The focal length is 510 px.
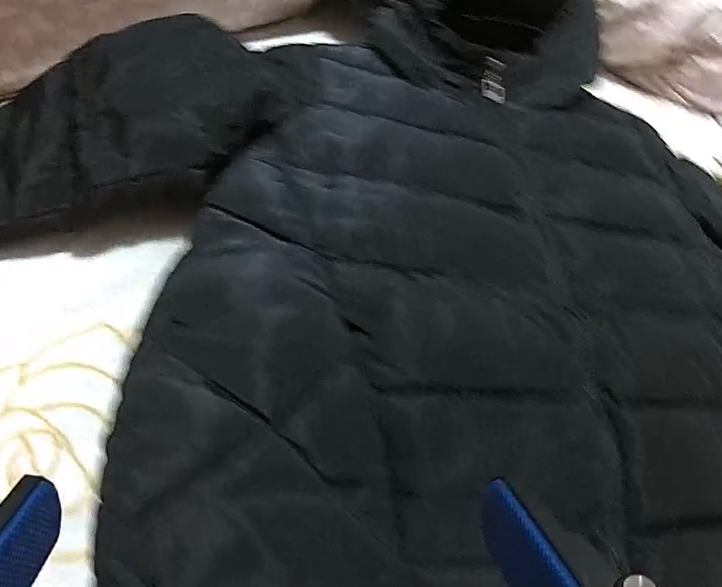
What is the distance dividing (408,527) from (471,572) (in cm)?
3.2

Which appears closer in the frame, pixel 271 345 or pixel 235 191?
pixel 271 345

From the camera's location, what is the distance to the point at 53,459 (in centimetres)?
17.6

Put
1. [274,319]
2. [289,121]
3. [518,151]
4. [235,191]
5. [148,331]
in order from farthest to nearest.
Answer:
[518,151] → [289,121] → [235,191] → [274,319] → [148,331]

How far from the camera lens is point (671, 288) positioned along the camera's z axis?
11.22 inches

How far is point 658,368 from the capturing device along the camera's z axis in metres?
0.239

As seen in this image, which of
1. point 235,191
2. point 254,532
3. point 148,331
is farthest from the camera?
point 235,191

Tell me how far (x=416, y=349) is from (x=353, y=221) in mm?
78

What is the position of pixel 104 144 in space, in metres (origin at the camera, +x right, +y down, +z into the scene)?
(-0.137, -0.085, 0.245)

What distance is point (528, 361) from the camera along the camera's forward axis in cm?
22.6

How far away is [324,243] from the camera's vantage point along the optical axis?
0.800 ft

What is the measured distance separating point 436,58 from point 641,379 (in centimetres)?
30.8

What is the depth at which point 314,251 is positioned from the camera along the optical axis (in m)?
0.239

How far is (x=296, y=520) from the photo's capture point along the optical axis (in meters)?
0.161

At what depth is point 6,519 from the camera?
7.3 centimetres

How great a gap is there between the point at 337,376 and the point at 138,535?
3.86 inches

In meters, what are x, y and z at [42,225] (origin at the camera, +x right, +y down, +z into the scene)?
(-0.181, -0.043, 0.249)

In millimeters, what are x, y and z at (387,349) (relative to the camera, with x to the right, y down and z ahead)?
(12, 24, 214)

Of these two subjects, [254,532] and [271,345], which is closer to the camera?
[254,532]

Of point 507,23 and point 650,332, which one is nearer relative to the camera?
point 650,332

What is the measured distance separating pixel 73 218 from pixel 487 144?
10.78 inches

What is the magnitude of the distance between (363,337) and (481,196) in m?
0.137

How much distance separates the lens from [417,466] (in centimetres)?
19.0
